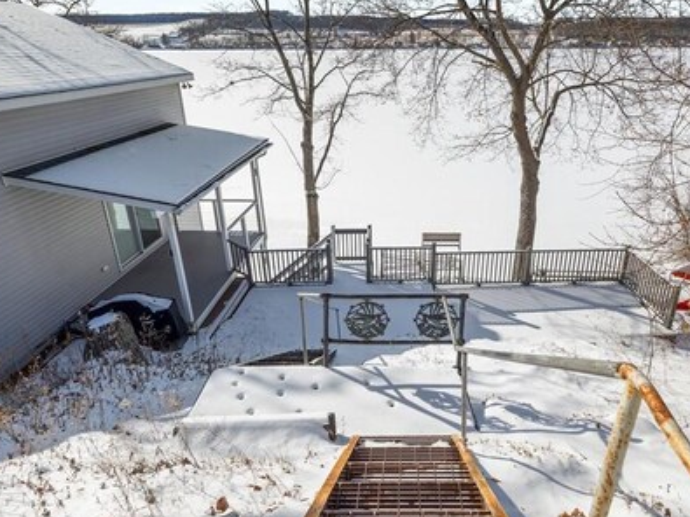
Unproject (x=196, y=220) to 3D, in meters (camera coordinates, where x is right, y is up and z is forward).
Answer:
(-4.18, 1.14, 14.30)

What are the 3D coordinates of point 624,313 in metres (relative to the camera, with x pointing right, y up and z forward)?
(5.86, -1.14, 9.65)

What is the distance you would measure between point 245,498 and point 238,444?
97 cm

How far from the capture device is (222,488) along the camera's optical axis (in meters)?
3.97

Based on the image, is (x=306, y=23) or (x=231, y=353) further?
(x=306, y=23)

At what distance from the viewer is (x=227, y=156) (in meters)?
10.8

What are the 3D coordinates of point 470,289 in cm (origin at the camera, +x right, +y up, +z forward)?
(299, -69, 1117)

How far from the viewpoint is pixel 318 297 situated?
6634 millimetres

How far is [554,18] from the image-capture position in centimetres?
1071

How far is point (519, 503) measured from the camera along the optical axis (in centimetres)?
357

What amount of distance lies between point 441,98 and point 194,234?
68.0 feet

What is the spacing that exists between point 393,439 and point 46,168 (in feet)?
24.3

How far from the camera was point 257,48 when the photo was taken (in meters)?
14.4

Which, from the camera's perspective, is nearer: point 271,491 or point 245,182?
point 271,491

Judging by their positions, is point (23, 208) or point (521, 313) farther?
point (521, 313)

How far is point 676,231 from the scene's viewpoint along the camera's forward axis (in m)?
4.44

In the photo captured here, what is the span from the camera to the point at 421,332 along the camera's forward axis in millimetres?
7886

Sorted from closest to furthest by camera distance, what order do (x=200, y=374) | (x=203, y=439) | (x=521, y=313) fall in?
1. (x=203, y=439)
2. (x=200, y=374)
3. (x=521, y=313)

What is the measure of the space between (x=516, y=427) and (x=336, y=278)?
23.3 feet

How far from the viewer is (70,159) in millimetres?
9073

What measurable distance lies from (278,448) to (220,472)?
0.62 m

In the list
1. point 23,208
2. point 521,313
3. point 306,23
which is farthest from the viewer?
point 306,23

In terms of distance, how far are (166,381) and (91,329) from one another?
188 cm
